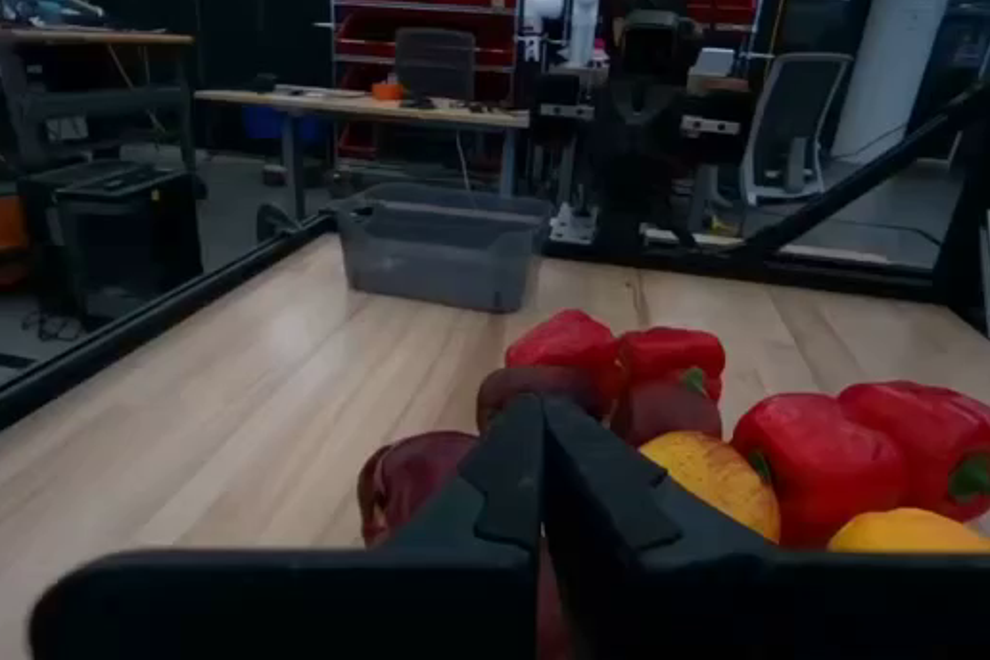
Q: Should a rope on the yellow pepper near (902, 528) be pulled leftwards to centre it in the frame?
A: Yes.
Q: Would turning the camera to the right make the yellow pepper near (902, 528) drift toward the edge of the frame?
A: No.
Q: Suppose a hand presses on the camera-view left side of the red pepper near (950, 432) and shoves it sideways; will the red pepper near (950, 432) go away from the gripper or toward the gripper?
A: Away from the gripper.
